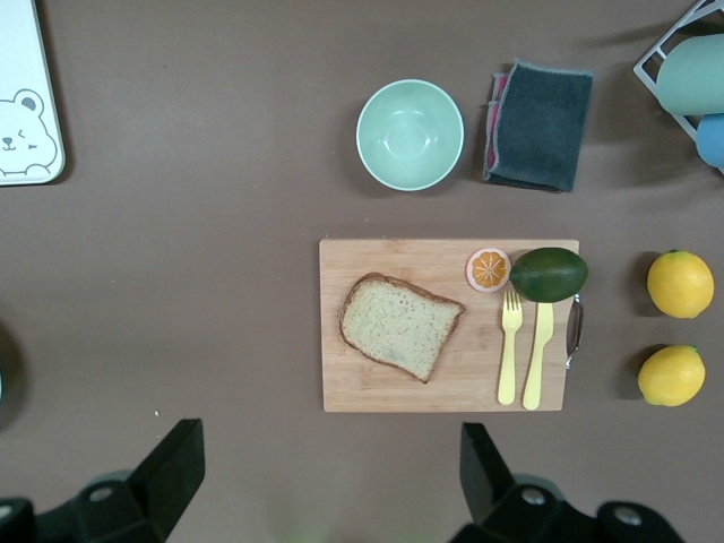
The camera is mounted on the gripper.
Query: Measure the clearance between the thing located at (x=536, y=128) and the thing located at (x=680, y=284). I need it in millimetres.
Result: 142 mm
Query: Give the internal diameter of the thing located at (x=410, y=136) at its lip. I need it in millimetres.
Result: 109 mm
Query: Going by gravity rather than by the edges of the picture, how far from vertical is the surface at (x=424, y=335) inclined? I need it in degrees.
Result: 83°
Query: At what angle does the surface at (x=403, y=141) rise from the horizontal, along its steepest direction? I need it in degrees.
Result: 5°
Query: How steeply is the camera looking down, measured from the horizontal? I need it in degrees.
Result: 78°
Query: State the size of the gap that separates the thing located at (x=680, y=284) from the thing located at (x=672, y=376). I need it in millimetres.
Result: 43 mm
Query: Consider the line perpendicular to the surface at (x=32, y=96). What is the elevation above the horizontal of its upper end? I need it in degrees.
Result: 89°
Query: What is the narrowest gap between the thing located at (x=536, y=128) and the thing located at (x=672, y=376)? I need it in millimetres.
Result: 243 mm
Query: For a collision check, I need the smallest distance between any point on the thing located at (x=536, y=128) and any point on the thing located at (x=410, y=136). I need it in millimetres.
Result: 35 mm
